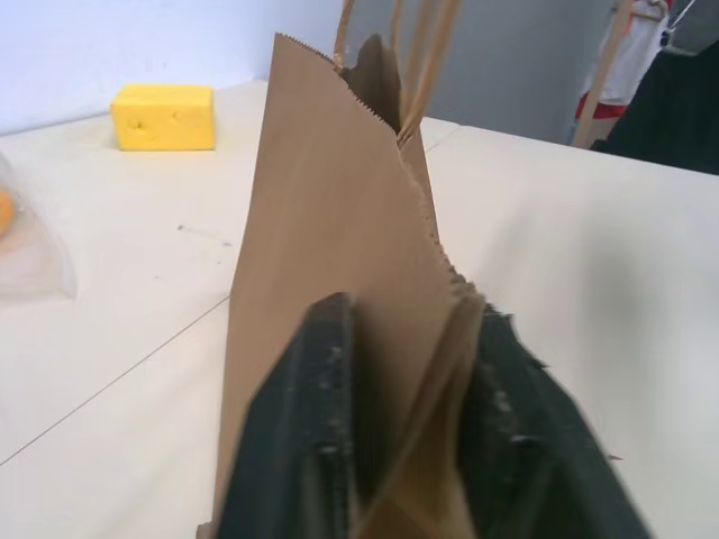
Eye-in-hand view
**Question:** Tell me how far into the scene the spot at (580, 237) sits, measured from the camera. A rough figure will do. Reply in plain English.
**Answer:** The spot at (580, 237) sits about 39 cm away.

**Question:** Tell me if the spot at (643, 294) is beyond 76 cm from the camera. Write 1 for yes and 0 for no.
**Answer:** 0

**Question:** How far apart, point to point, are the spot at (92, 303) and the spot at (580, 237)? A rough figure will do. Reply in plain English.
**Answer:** Roughly 38 cm.

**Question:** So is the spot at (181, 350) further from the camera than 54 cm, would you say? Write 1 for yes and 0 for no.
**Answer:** 0

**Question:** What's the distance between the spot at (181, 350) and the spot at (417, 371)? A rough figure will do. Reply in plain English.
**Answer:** About 21 cm apart.

